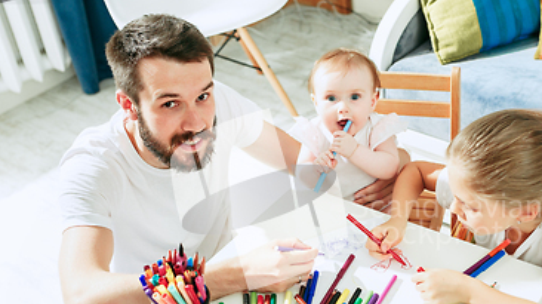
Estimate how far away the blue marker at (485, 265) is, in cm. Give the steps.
Edge pixels: (471, 277), (505, 251)
Physical size across the line of sight ≈ 7.8 cm
Size in the image = sqrt((505 - 471)^2 + (277 - 251)^2) = 43 px
Focal length ≈ 600 px
Distance = focal length * physical size / size in the image = 600 * 7.8 / 43 = 108.8 cm
